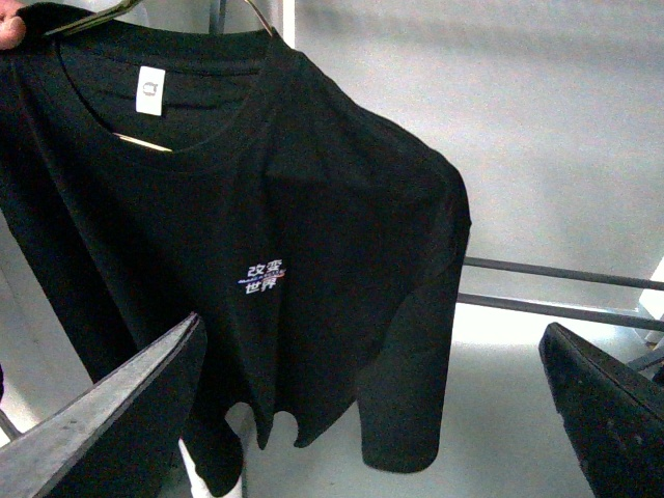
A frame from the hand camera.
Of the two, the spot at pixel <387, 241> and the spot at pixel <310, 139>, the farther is the spot at pixel <387, 241>.
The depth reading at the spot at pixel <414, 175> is 29.0 cm.
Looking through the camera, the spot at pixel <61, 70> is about 27.8 cm away.
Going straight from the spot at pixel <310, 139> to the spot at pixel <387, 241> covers 10.1 cm.
